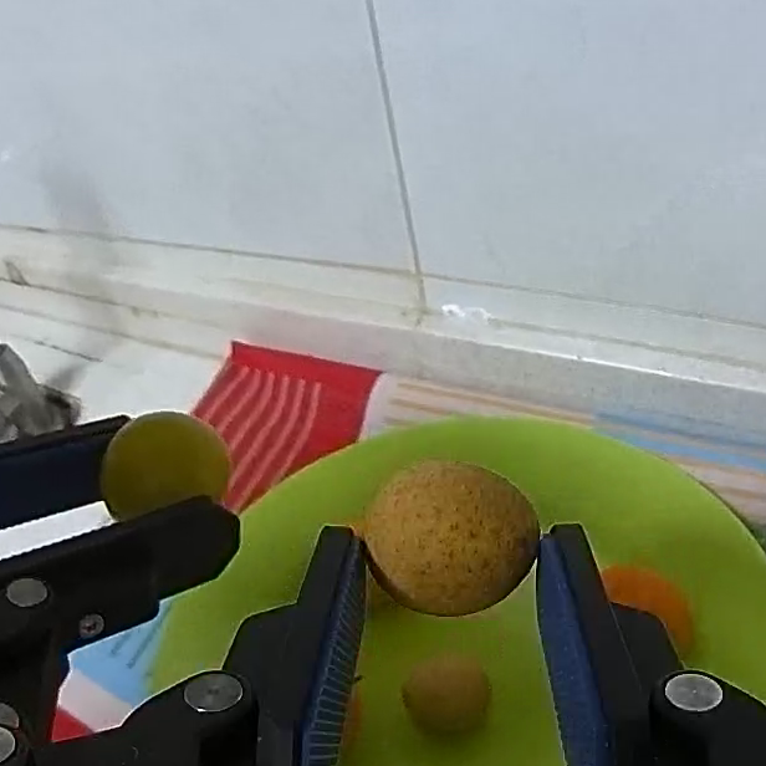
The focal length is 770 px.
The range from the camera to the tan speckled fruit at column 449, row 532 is four inches.
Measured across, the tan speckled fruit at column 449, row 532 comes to one inch.
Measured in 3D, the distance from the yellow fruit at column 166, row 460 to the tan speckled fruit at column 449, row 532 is three inches.
